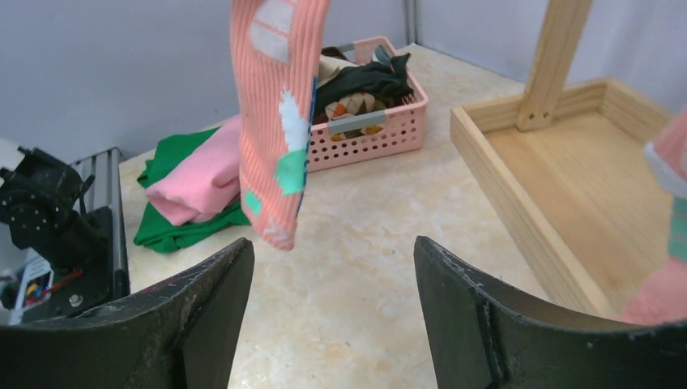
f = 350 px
Of the point at x=663, y=87 and the point at x=352, y=306, the camera is farther from the point at x=663, y=87.
Of the point at x=340, y=359 and the pink perforated plastic basket @ x=381, y=130, the camera is farther from the pink perforated plastic basket @ x=381, y=130.
Of the point at x=145, y=208 and the point at x=637, y=182, the camera is farther from the point at x=145, y=208.
Measured from the camera, the point at x=487, y=181 is 43.5 centimetres away.
Seen from the camera, the point at x=19, y=206 lies at a depth of 36.9 centimetres.
A string stretched from the pink perforated plastic basket @ x=381, y=130 to the point at x=340, y=359 would measure 30.7 centimetres.
